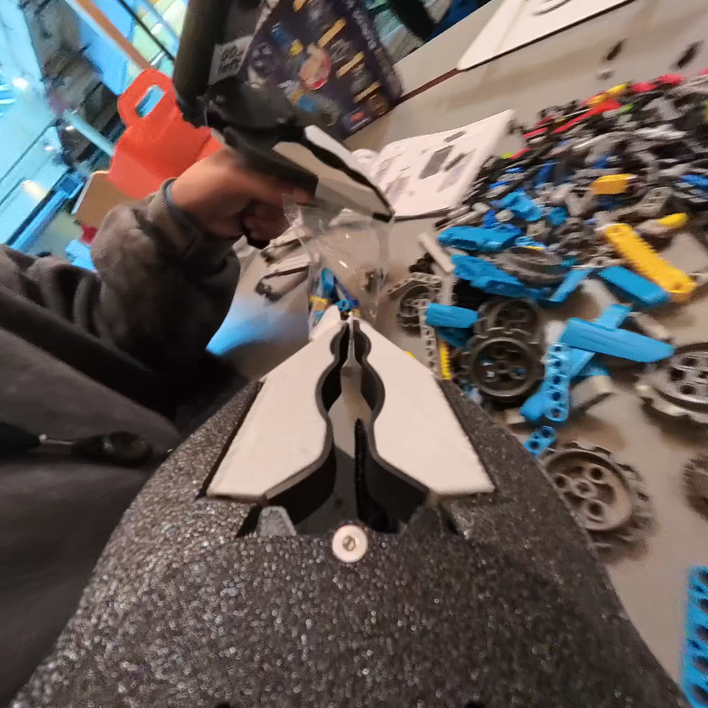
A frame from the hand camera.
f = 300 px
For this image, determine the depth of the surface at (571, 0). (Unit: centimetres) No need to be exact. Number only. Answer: 32
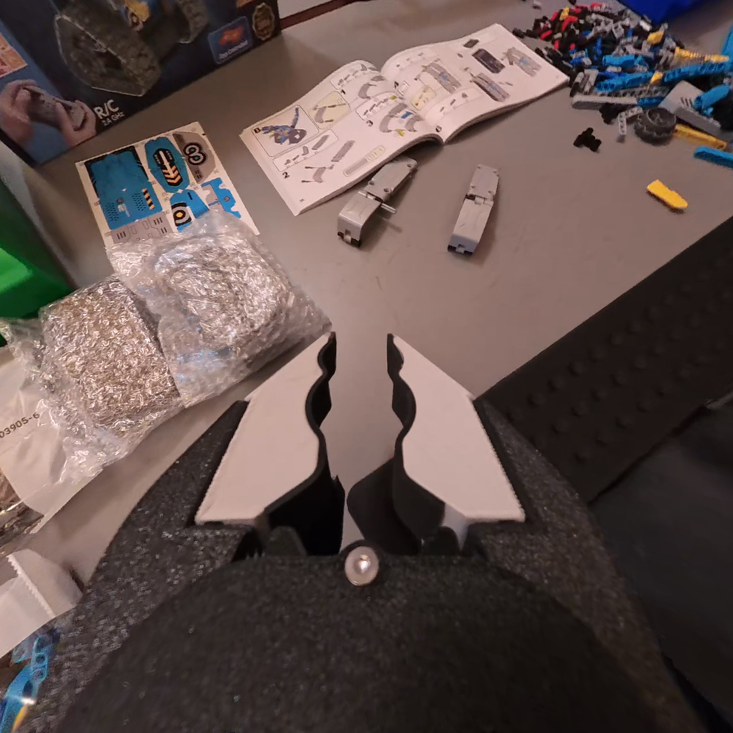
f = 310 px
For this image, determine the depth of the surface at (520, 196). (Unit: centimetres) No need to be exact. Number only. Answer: 31
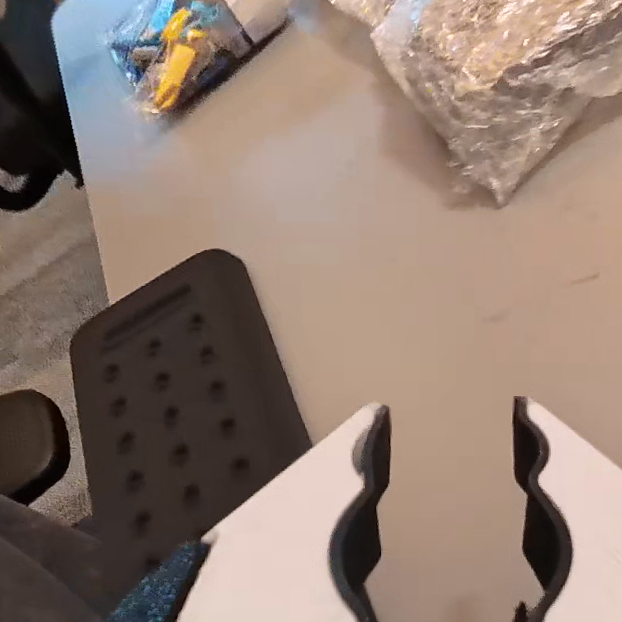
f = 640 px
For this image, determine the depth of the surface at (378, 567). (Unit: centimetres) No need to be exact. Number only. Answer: 23
